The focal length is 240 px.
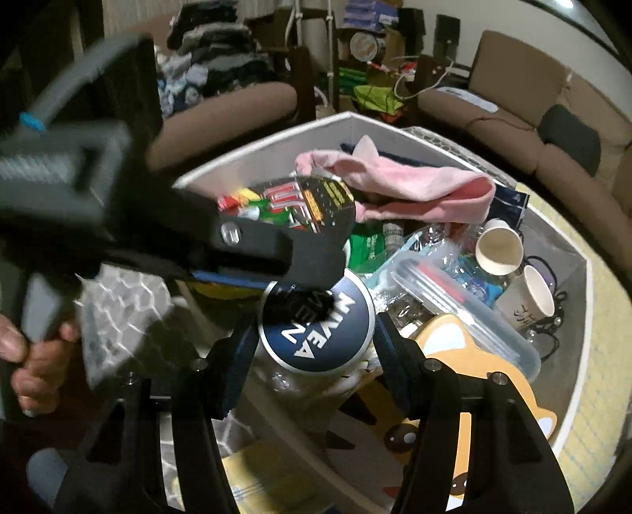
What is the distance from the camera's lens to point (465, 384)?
2.60 inches

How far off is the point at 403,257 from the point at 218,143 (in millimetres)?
730

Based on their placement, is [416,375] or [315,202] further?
[315,202]

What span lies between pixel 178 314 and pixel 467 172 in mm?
318

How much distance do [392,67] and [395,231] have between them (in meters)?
1.380

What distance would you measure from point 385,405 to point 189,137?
0.797 m

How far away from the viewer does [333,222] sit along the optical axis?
192 mm

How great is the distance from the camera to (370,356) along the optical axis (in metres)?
0.148

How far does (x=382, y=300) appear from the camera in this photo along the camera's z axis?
16.5 cm

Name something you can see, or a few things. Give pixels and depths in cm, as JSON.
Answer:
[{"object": "Nivea tin", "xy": [316, 336], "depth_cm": 10.8}]

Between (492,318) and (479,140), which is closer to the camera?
(492,318)

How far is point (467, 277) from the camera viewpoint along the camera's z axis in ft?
0.637

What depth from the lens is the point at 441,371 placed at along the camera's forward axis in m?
0.070

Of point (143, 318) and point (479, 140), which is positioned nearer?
point (143, 318)

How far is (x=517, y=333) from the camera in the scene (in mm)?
119

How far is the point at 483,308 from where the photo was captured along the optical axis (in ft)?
0.445

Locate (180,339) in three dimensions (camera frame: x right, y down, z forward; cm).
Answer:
(-14.2, 8.9, 22.2)

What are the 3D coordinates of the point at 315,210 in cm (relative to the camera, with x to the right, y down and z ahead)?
(0.1, -3.8, 20.7)
